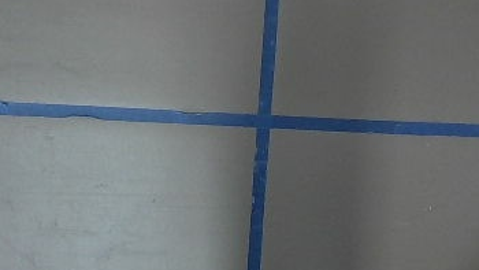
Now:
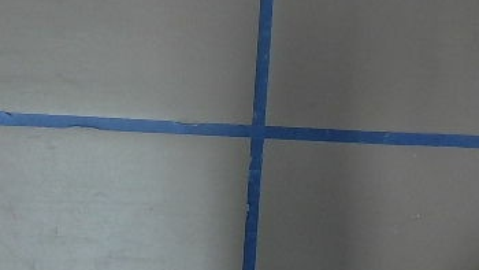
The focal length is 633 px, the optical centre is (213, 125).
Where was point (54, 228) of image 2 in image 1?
[53, 220]
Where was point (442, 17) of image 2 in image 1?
[458, 0]
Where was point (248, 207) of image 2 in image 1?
[253, 199]
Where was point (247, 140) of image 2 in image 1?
[252, 130]
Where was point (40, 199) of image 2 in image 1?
[38, 191]
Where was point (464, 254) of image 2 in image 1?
[477, 247]
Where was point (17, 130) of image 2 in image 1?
[13, 120]
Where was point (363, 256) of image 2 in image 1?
[372, 250]
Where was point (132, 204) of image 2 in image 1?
[133, 196]
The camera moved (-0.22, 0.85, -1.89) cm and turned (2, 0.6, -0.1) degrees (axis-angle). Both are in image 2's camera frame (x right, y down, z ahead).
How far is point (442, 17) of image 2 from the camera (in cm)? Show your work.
Same point in image 1: (458, 0)
Lens distortion: small
Without the rotation = (458, 0) rotated by (-2, -0.6, 0.1) degrees = (449, 24)
Shift in x = 449 - 442 = 7 px, too small to triangulate
Depth ~ 48.5 cm
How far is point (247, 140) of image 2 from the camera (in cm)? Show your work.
Same point in image 1: (252, 130)
Lens distortion: small
Without the rotation = (252, 130) rotated by (-2, -0.6, 0.1) degrees = (245, 152)
Shift in y = 152 - 140 = 12 px
Pixels from centre = 152 - 125 = 27 px
Depth = (focal length * move down - pixels from centre * move ahead) / shift = (633 * 0.85 - 27 * (-1.89)) / 12 = (538.05 - (-51.03)) / 12 = 589.08 / 12 = 49.1 cm
